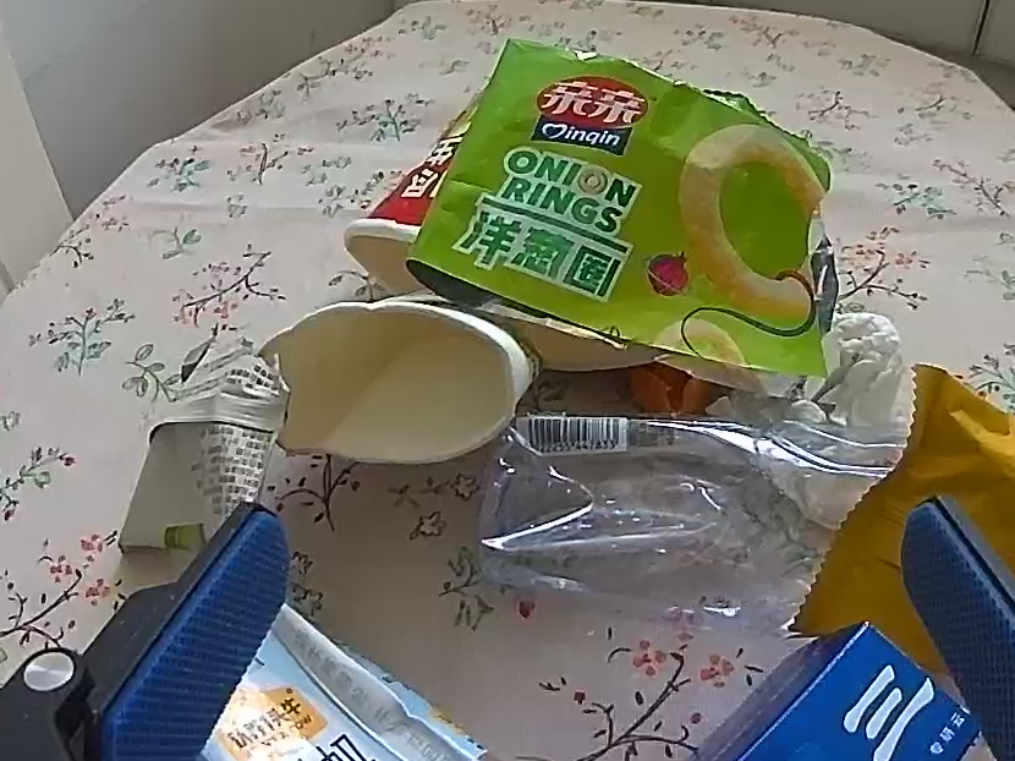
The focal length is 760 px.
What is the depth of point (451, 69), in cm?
47.1
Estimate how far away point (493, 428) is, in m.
0.200
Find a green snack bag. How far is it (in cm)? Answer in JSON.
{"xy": [620, 201], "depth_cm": 23.3}
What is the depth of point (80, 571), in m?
0.205
